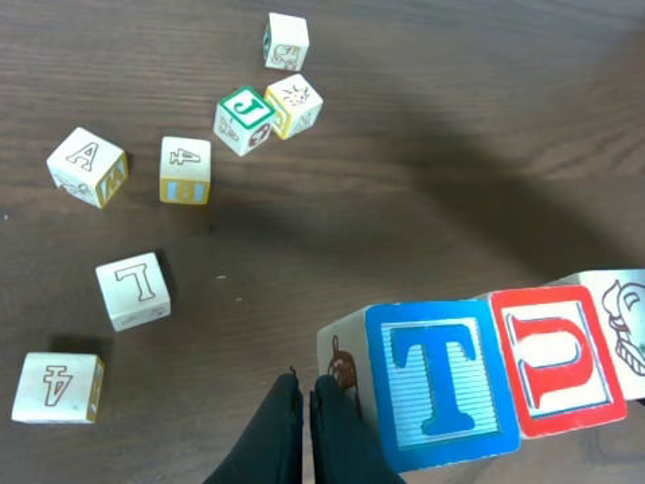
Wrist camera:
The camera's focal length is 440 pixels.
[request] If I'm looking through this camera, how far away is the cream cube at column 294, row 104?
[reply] 30.5 centimetres
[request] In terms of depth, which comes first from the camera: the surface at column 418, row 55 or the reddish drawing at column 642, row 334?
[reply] the reddish drawing at column 642, row 334
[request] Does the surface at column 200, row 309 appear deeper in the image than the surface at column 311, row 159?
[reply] no
